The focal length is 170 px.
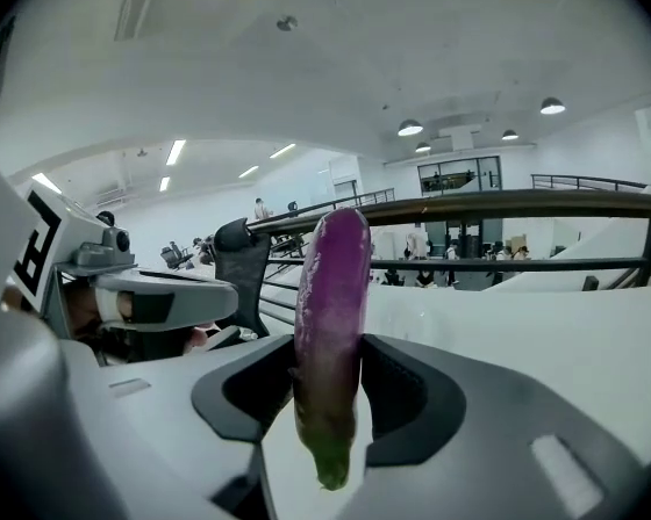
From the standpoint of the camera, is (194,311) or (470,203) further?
(470,203)

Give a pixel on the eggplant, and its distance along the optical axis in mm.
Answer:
[333, 330], 91 mm

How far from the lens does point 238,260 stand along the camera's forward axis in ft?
2.982

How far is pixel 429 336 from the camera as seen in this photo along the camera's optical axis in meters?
0.303

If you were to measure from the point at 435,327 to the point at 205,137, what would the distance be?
2395 mm

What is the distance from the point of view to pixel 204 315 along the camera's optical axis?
105 mm

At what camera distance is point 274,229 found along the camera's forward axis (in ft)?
2.762

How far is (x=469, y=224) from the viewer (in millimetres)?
5270

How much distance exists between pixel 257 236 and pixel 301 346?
871 mm

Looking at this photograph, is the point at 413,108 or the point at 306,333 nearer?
the point at 306,333

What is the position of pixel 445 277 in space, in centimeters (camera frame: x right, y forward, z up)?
(343.4, 441.5, -54.7)

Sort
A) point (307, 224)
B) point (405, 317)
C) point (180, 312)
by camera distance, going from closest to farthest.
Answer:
point (180, 312), point (405, 317), point (307, 224)

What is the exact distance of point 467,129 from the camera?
326.9cm

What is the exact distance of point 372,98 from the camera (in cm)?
242.6

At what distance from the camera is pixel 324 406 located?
84mm

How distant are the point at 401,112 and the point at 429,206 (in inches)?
168.04

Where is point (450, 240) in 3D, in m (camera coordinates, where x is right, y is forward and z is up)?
(4.696, 5.714, 0.686)

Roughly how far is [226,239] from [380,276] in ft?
15.524
